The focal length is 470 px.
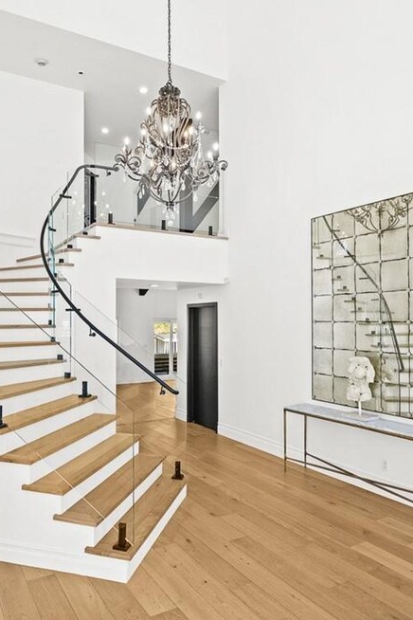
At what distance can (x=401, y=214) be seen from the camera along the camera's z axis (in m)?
4.71

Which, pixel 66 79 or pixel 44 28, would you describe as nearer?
pixel 44 28

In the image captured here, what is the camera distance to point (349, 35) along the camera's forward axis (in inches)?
210

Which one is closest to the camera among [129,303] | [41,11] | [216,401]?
[41,11]

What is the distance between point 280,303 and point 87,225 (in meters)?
2.85

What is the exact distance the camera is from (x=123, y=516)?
351 centimetres

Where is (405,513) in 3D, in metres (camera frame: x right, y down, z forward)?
(1.83, 1.88, 4.46)

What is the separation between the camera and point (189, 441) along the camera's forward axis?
6.82 meters

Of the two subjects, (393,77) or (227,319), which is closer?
(393,77)

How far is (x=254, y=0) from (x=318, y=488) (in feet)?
21.2

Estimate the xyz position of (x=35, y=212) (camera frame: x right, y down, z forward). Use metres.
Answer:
(-2.87, -1.63, 7.77)

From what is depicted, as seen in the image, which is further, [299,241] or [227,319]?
[227,319]

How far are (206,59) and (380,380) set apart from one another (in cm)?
523

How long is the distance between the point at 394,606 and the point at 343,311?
2952 millimetres

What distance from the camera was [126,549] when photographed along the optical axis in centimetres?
323

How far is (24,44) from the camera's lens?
6364 millimetres

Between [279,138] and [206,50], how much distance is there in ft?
6.78

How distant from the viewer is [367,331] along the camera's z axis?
16.5ft

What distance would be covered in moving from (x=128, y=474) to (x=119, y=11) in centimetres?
601

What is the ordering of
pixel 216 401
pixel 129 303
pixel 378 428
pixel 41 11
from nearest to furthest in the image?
pixel 378 428
pixel 41 11
pixel 216 401
pixel 129 303

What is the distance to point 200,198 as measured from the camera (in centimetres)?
739

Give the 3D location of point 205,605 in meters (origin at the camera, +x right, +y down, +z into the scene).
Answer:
(-0.01, 1.84, 2.92)

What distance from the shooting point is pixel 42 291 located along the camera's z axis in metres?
5.68
